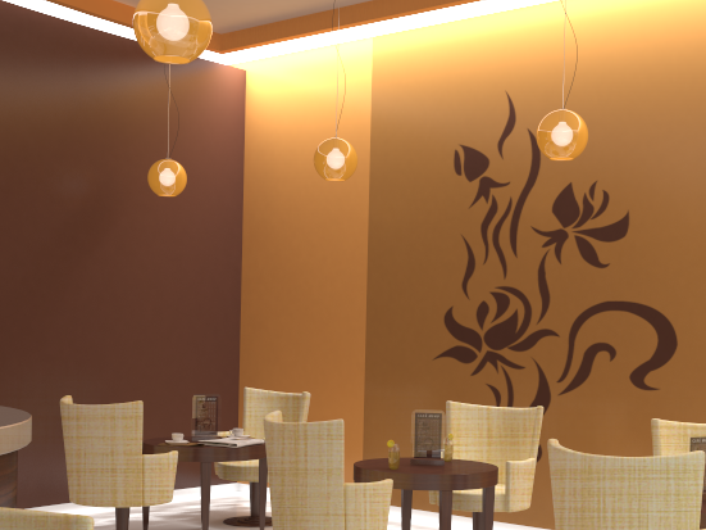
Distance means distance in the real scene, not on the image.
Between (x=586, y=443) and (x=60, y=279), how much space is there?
4160 millimetres

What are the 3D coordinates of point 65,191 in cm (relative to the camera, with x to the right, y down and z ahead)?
(-219, -55, 894)

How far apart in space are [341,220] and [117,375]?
2217 millimetres

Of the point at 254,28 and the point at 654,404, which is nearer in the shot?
the point at 654,404

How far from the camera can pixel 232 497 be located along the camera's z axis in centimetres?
999

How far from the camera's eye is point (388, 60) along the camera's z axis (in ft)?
30.4

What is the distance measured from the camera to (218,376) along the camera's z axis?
10078 millimetres

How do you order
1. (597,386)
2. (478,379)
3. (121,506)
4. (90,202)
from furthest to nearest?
(90,202)
(478,379)
(597,386)
(121,506)

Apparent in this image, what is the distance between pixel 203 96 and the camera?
33.0 ft

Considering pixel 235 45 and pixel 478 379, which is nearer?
pixel 478 379

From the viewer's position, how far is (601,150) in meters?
7.87

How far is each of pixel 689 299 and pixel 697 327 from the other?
0.64ft

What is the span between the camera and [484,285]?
847 cm

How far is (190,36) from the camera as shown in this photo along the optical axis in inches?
174

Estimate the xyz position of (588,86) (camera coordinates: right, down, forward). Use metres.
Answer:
(1.65, -1.24, 7.98)

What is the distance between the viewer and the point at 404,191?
357 inches

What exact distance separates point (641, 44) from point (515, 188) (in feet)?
4.43

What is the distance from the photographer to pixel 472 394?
848cm

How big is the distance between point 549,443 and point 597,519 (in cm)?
44

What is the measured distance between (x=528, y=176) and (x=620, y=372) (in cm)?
161

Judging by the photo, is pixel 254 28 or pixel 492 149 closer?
pixel 492 149

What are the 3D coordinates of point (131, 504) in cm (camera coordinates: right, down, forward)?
(-138, 150, 710)

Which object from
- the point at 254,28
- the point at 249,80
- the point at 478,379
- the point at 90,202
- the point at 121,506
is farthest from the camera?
the point at 249,80
